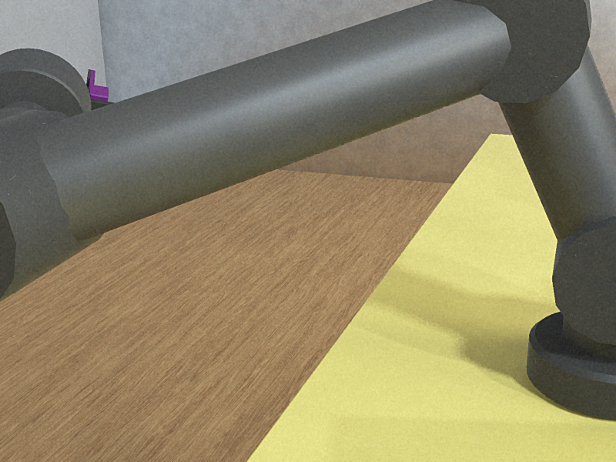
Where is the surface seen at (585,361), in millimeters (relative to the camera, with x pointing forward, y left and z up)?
(573, -193, -91)

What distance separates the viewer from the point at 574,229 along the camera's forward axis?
55.4cm

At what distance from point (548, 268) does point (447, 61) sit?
38.3 centimetres

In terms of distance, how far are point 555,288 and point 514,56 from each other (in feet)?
0.516

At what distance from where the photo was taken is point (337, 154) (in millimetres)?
4127

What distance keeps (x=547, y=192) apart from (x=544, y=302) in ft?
0.702

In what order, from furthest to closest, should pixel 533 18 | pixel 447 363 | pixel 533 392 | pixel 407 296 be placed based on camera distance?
pixel 407 296, pixel 447 363, pixel 533 392, pixel 533 18

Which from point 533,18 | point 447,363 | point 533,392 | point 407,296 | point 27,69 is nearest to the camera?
point 533,18

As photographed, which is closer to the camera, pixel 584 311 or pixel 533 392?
pixel 584 311

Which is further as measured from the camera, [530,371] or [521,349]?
[521,349]

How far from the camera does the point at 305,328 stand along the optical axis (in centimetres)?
256.9

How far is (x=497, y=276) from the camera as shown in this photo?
0.800 metres

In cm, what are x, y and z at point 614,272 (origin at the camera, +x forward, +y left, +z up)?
(53.7, -20.0, -2.7)

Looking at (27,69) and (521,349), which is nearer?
(27,69)

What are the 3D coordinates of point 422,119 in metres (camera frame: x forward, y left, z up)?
(3.925, -0.545, 0.530)

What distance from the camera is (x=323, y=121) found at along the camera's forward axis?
0.476 metres

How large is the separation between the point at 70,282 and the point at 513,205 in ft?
7.314

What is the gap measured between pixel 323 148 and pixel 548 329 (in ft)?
0.809

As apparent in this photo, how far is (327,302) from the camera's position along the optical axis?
2740 millimetres

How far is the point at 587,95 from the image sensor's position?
528 millimetres

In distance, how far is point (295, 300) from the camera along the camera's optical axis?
2761mm

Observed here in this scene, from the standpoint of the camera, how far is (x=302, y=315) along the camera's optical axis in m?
2.656
